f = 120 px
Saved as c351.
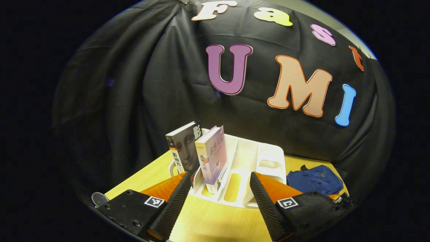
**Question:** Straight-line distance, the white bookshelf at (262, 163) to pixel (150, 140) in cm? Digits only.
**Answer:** 71.5

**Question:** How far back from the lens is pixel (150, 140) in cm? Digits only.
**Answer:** 71.0

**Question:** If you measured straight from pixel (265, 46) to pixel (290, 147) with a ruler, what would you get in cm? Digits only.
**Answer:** 63.4

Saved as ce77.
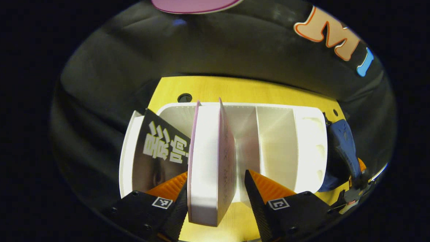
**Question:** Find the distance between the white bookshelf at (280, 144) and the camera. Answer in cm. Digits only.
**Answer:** 24.0

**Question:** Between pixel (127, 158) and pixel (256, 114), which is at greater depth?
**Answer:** pixel (256, 114)

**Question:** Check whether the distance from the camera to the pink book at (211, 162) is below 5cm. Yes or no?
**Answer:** no

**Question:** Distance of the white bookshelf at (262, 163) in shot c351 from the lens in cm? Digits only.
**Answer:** 33.3

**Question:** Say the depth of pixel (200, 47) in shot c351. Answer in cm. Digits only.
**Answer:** 50.8

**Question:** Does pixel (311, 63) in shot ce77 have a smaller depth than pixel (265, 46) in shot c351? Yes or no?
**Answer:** yes

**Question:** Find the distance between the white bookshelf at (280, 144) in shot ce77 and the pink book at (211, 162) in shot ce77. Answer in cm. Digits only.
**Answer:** 21.2

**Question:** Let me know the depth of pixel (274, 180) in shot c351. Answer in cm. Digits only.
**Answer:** 10.2

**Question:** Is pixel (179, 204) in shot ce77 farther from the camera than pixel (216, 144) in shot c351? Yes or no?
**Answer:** no

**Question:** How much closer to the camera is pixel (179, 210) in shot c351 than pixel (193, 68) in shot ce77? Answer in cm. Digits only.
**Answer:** 28.0

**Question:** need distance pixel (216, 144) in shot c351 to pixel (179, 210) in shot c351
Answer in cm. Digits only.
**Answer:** 27.9

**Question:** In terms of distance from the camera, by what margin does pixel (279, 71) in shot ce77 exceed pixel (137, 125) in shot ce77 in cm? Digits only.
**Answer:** 22.5

